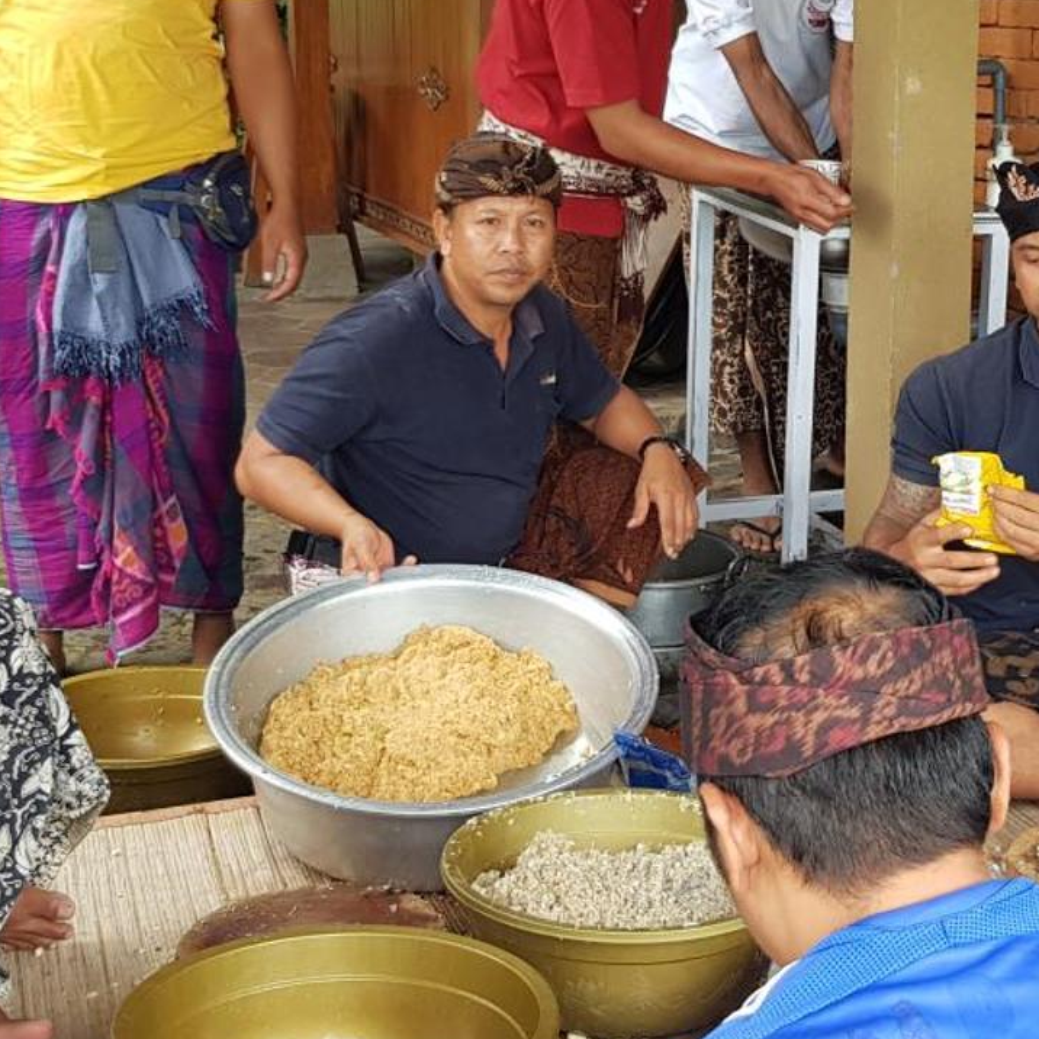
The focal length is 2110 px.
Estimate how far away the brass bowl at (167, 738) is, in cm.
341.4
